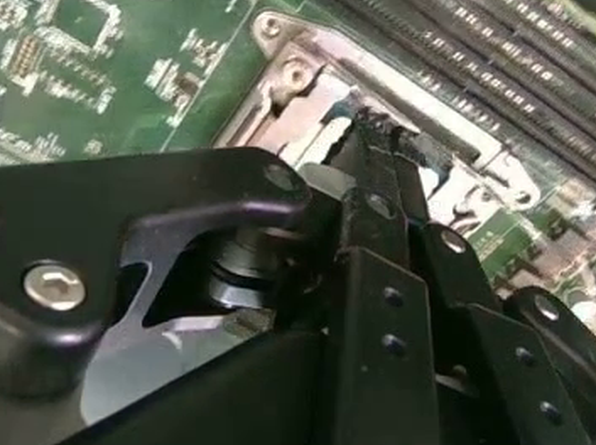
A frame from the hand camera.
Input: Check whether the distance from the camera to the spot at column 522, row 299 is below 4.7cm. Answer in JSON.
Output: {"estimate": false}
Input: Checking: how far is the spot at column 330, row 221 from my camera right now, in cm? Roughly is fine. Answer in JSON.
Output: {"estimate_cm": 12}
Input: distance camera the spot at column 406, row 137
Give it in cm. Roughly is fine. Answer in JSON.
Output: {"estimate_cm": 16}
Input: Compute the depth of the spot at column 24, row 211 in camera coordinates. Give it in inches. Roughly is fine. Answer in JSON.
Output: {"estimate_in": 3}
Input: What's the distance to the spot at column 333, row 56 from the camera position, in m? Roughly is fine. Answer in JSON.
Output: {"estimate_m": 0.18}
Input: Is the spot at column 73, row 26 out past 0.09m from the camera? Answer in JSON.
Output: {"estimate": true}
